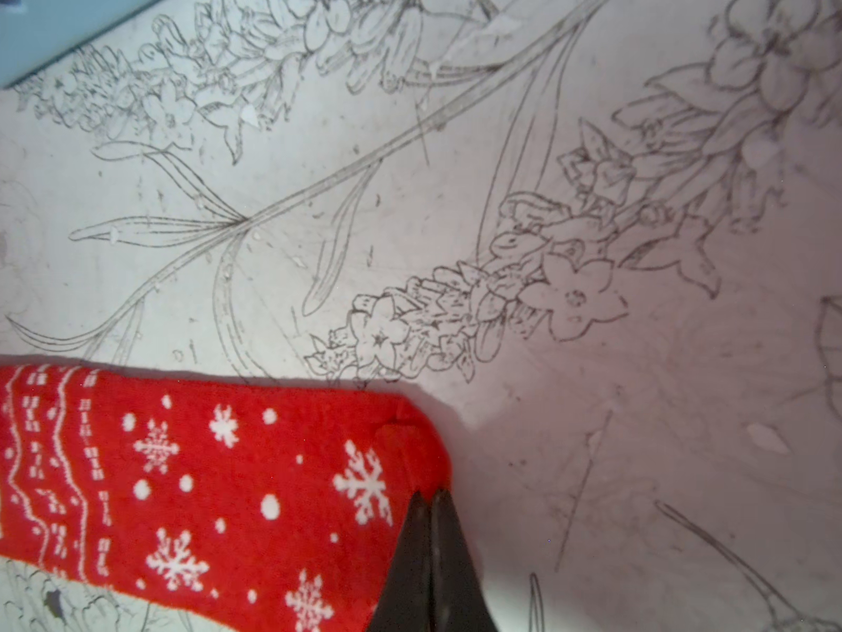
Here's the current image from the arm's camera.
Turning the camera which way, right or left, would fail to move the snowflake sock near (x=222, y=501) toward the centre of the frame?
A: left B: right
B

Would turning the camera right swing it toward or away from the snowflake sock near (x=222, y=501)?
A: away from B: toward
A

